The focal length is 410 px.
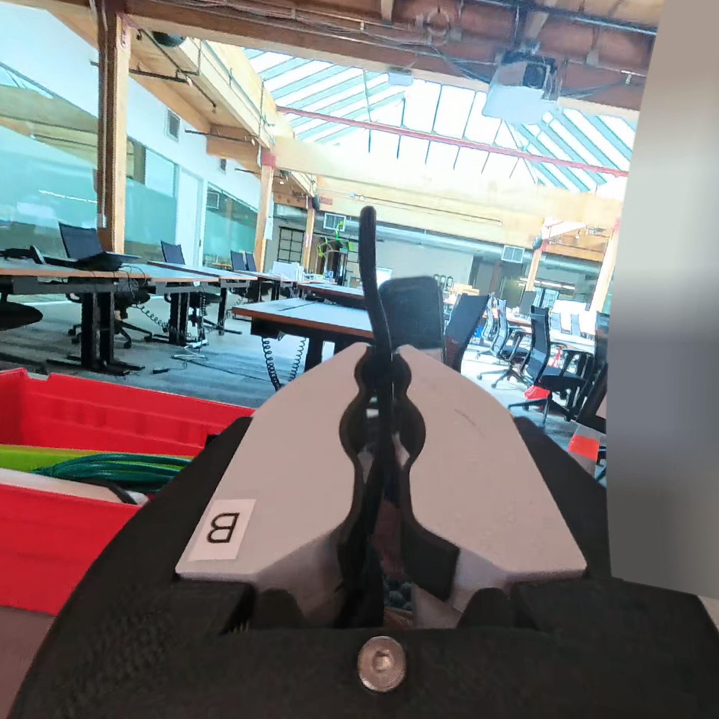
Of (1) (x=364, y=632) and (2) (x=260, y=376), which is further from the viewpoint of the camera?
(2) (x=260, y=376)

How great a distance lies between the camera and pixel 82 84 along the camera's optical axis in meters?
5.393

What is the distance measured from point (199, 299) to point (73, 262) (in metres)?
1.974

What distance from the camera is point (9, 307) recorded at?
2.655m

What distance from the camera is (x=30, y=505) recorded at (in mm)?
262

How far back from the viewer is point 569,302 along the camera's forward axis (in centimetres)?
472.3

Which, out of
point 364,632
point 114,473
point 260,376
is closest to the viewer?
point 364,632

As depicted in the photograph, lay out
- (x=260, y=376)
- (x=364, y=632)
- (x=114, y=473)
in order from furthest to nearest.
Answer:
(x=260, y=376) > (x=114, y=473) > (x=364, y=632)

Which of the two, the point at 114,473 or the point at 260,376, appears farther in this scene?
the point at 260,376

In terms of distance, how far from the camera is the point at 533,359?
3691 millimetres

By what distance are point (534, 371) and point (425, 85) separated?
12.128 ft

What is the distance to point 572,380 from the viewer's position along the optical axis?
135.88 inches

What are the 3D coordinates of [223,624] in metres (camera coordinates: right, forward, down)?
(-0.019, 0.057, 0.037)

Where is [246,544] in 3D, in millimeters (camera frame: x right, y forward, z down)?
(-18, 67, 30)

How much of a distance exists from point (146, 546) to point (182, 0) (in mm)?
5207

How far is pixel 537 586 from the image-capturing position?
58 mm

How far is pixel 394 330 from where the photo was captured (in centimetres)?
28.4

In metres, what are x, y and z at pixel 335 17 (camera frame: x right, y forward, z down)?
(-0.180, 3.773, -2.954)

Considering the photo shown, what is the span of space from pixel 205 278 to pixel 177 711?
410.8cm

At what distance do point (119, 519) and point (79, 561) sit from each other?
0.049m

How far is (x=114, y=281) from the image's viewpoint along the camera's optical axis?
2.829 m

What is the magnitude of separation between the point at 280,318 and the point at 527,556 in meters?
1.847
